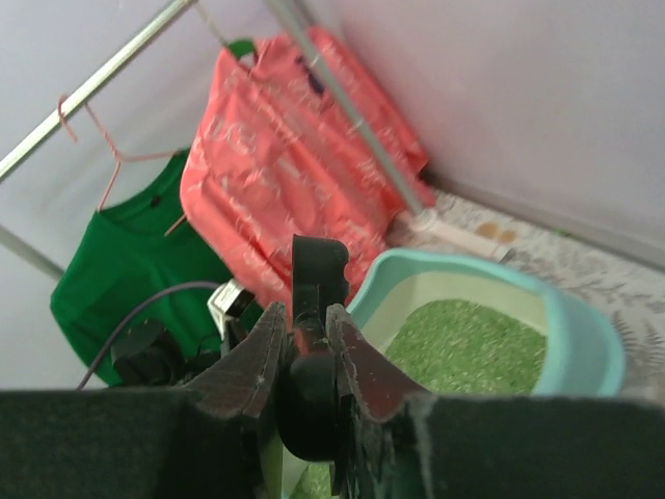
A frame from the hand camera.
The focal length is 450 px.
Relative to the camera, the spot at pixel (x=161, y=93) is deeper than the spot at pixel (x=619, y=133) by 8.1 in.
The distance from the camera to the spot at pixel (x=395, y=216) is 34.5 in.
The straight-line distance between the spot at pixel (x=592, y=140) and the spot at pixel (x=161, y=93) is 23.8 in.
Between the spot at pixel (x=592, y=338) and the spot at pixel (x=329, y=355), the lens is nearest to the spot at pixel (x=329, y=355).
The extra depth of the spot at pixel (x=298, y=63) over the spot at pixel (x=592, y=140) is 4.9 in.
From the spot at pixel (x=395, y=216) to the spot at pixel (x=329, y=355) it is 31.0 in.
